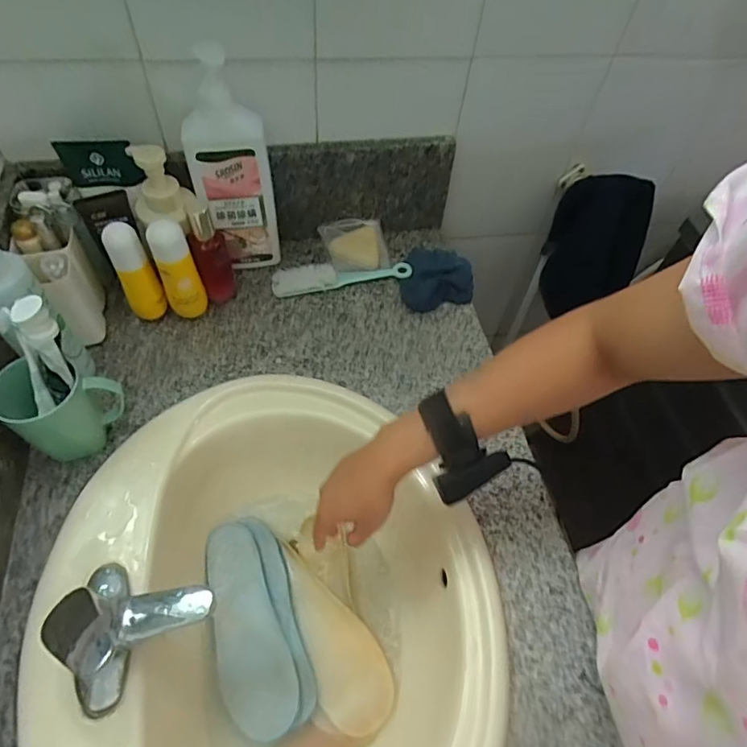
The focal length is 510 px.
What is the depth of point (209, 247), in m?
0.67
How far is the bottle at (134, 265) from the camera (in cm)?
66.3
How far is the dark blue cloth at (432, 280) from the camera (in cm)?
77.1
